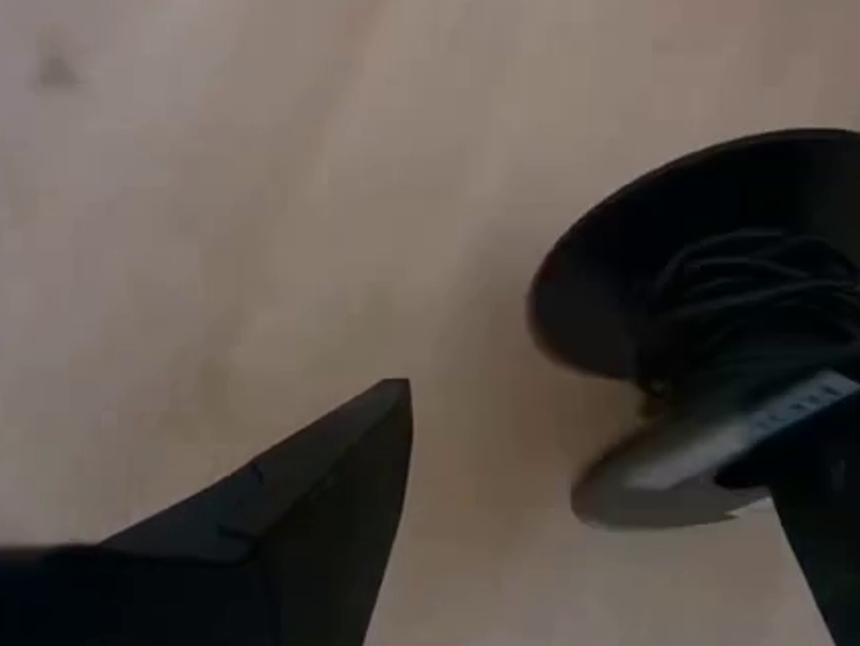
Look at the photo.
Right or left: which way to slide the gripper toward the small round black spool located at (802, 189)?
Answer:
right
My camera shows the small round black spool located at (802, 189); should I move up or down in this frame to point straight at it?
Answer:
up
